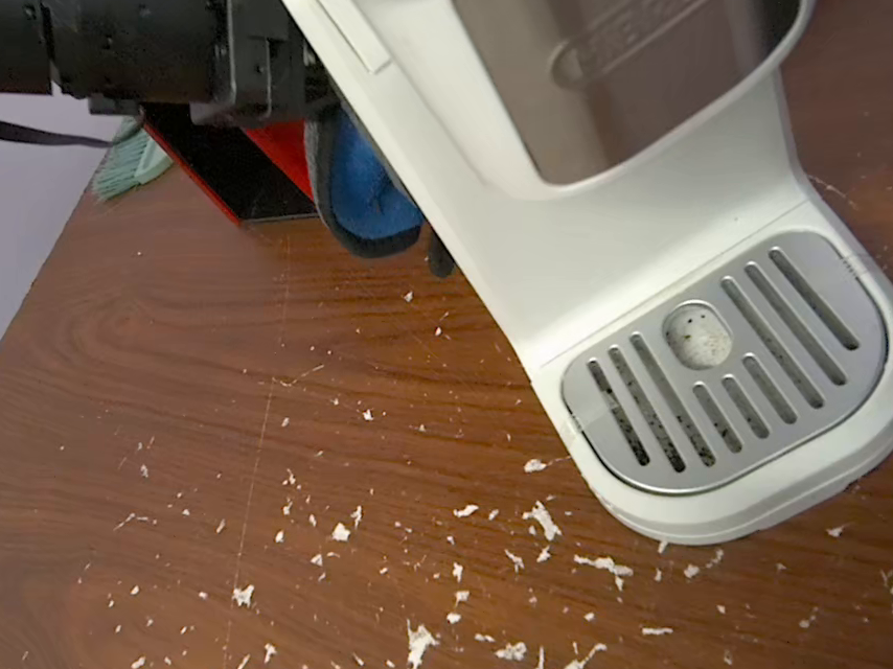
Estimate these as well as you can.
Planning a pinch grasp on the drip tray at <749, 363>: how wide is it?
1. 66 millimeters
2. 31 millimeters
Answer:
1
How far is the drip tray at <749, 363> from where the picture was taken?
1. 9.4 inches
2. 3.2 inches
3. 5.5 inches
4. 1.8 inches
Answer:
1
